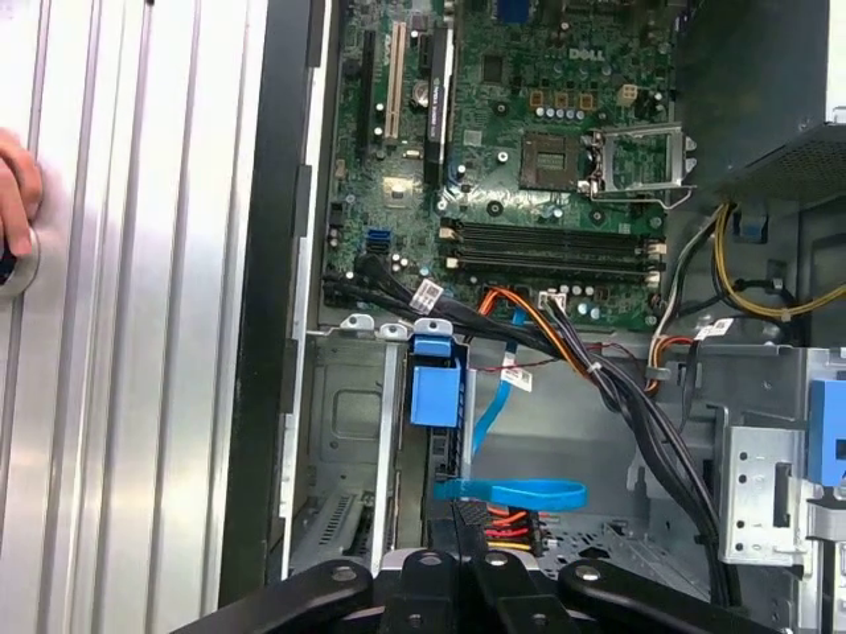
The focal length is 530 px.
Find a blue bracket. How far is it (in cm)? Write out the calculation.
Pixel: (826, 422)
Opposite edges: (826, 381), (826, 485)
Size in the image = 485 - 381 = 104 px
True size ≈ 4.5 cm
Distance = focal length × true size / size in the image = 530 × 4.5 / 104 = 22.9 cm
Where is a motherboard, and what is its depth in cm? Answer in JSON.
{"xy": [471, 177], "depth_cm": 38.3}
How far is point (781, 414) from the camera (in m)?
0.248
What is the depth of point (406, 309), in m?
0.318
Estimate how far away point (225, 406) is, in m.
0.392
